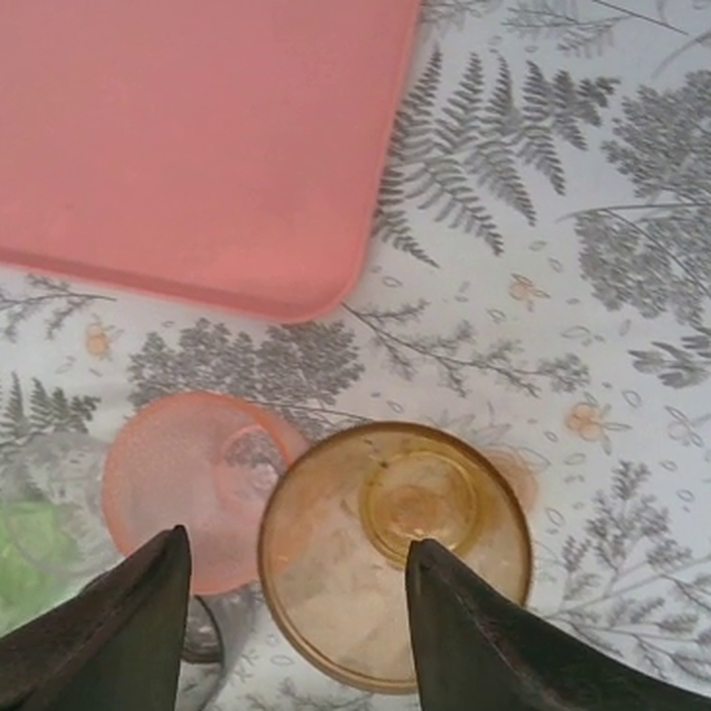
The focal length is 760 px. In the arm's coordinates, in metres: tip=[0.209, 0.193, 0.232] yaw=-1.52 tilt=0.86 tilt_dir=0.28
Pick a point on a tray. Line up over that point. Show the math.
Tray: pixel (183, 148)
Where the gripper would land: (421, 478)
Offset right in the image ≈ -0.118 m
Offset up in the image ≈ 0.161 m
Image right, in the arm's axes = (cos(yaw), sin(yaw)) = (cos(-1.52), sin(-1.52)) = (0.051, -0.999)
Image up, in the arm's axes = (-sin(yaw), cos(yaw)) = (0.999, 0.051)
Move = offset right · image right + offset up · image up = -0.118 · (0.051, -0.999) + 0.161 · (0.999, 0.051) = (0.155, 0.126) m
Goal = tip + move = (0.209, 0.193) + (0.155, 0.126) = (0.364, 0.319) m
Distance to move = √(0.155² + 0.126²) = 0.200 m
Already lined up (within 0.02 m)? 0.200 ≥ 0.02, so no
